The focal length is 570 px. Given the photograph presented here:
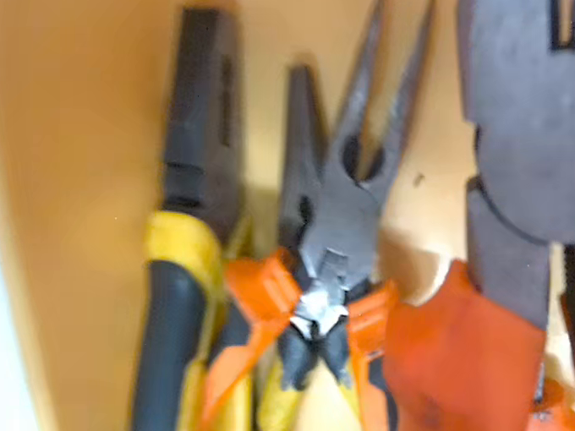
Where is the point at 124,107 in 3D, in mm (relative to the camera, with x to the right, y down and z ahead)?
(-42, -26, 172)

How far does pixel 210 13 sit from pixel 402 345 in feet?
0.39

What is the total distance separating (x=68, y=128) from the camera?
0.16 meters

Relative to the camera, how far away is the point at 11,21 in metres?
0.14

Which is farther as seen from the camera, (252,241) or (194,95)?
(252,241)

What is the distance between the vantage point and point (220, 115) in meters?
0.17

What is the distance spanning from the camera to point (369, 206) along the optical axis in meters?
0.16

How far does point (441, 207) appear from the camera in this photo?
16.4cm

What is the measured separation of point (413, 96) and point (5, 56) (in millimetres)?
94

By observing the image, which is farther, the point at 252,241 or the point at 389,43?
the point at 252,241

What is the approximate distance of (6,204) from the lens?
0.15 metres

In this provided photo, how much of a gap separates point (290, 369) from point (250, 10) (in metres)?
0.10

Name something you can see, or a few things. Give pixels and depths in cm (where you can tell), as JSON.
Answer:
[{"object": "yellow storage box", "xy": [84, 45], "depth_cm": 15.5}, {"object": "large grey-jawed pliers", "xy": [566, 108]}]

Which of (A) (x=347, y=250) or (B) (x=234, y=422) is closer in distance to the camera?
(A) (x=347, y=250)

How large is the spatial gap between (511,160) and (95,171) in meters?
0.12

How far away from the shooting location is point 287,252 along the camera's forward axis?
17.0cm

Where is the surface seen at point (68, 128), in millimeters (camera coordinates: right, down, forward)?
(-51, -19, 158)

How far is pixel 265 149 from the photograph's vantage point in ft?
0.59
